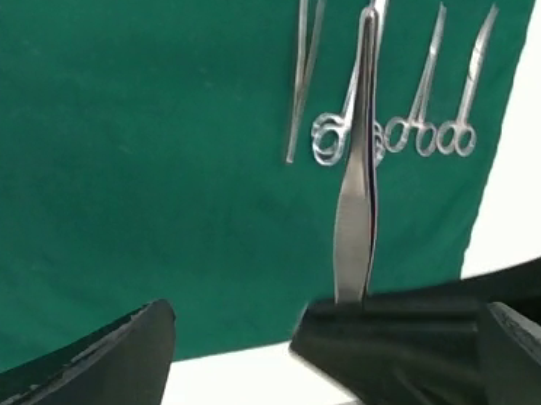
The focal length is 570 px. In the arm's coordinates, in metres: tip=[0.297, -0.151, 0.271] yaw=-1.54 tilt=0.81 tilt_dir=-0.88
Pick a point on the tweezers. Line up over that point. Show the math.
Tweezers: pixel (348, 243)
Spot straight below the gripper: (65, 133)
Error right in the image ≈ 0.027 m
Error up in the image ≈ 0.003 m
Image right, in the arm's axes = (cos(yaw), sin(yaw)) = (cos(-1.54), sin(-1.54)) = (0.031, -1.000)
Image up, in the arm's axes = (-sin(yaw), cos(yaw)) = (1.000, 0.031)
Move = error right * image right + error up * image up = 0.027 * (0.031, -1.000) + 0.003 * (1.000, 0.031) = (0.004, -0.027) m
Goal = tip + move = (0.297, -0.151) + (0.004, -0.027) = (0.301, -0.178) m
Distance to move = sqrt(0.004^2 + (-0.027)^2) = 0.027 m
Lined up already (within 0.02 m)? 0.027 >= 0.02, so no
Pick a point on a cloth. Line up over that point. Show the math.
Cloth: pixel (90, 47)
Spot straight below the gripper: (65, 133)
Error right in the image ≈ 0.021 m
Error up in the image ≈ 0.046 m
Image right, in the arm's axes = (cos(yaw), sin(yaw)) = (cos(-1.54), sin(-1.54)) = (0.031, -1.000)
Image up, in the arm's axes = (-sin(yaw), cos(yaw)) = (1.000, 0.031)
Move = error right * image right + error up * image up = 0.021 * (0.031, -1.000) + 0.046 * (1.000, 0.031) = (0.047, -0.020) m
Goal = tip + move = (0.297, -0.151) + (0.047, -0.020) = (0.344, -0.171) m
Distance to move = sqrt(0.047^2 + (-0.020)^2) = 0.051 m
Lined up already (within 0.02 m)? 0.051 >= 0.02, so no
